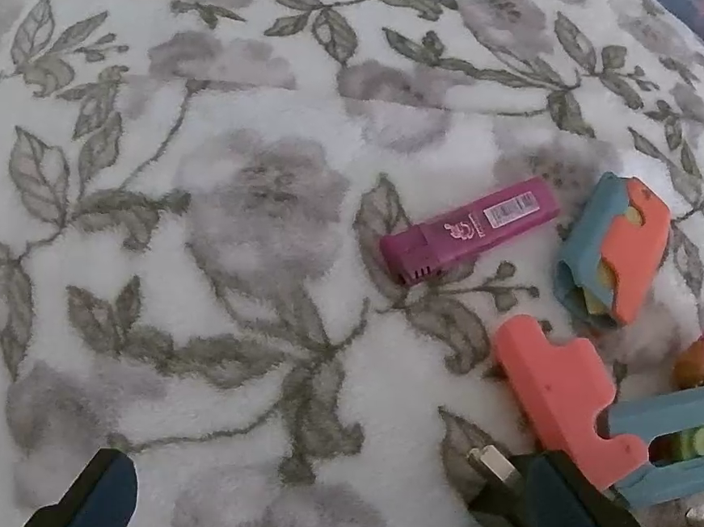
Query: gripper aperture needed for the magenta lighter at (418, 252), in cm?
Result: The real-world width of the magenta lighter at (418, 252) is close to 1.9 cm.
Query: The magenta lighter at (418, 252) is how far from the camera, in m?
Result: The camera is separated from the magenta lighter at (418, 252) by 0.175 m.
